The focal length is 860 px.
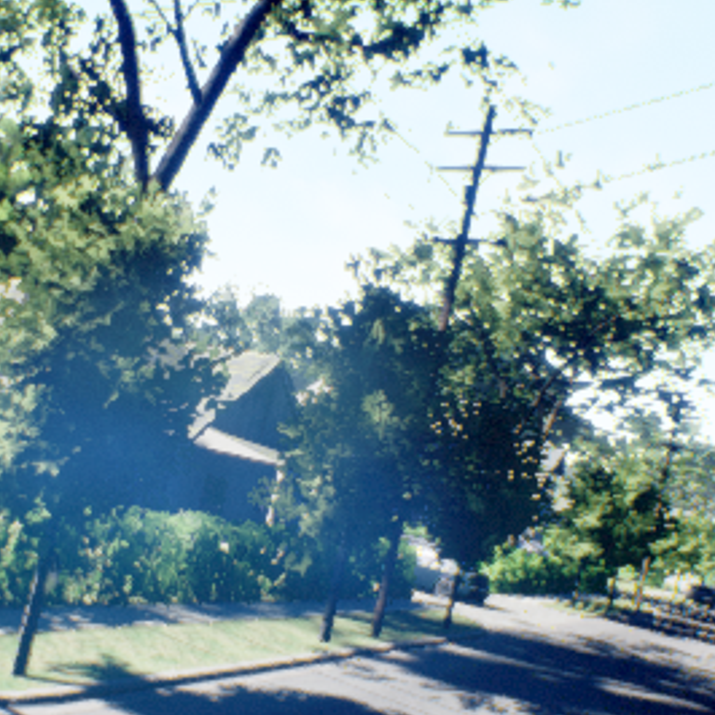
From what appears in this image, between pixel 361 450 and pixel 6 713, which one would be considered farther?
pixel 361 450

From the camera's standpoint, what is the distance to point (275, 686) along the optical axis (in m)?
12.8

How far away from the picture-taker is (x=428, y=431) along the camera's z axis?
16777 millimetres

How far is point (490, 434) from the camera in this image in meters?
23.4

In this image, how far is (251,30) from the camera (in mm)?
18974

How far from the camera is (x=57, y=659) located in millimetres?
10749

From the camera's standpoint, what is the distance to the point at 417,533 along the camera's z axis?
169ft

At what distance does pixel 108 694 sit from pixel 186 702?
108 centimetres

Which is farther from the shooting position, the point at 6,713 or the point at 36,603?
the point at 36,603

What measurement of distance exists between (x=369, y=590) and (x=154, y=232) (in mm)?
18933

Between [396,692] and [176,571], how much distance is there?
4714 millimetres

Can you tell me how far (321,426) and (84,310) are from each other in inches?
320

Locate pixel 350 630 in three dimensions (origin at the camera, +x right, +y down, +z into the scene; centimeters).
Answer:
(-25, 606, 1883)

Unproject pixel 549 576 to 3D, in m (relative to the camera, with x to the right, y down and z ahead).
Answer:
(8.93, 10.75, 43.07)

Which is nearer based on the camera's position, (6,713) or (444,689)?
(6,713)

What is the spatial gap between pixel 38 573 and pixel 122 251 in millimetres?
4016

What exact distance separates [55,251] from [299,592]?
13829 millimetres

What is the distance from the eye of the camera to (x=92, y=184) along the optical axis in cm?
1009

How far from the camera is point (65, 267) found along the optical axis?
943 cm

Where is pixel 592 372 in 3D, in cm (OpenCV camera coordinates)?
(1009, 83, 4068)

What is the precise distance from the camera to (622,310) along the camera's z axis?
125 ft

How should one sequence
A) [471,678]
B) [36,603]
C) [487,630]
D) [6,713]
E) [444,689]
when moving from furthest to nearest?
[487,630] → [471,678] → [444,689] → [36,603] → [6,713]

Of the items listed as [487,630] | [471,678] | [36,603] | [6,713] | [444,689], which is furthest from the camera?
[487,630]
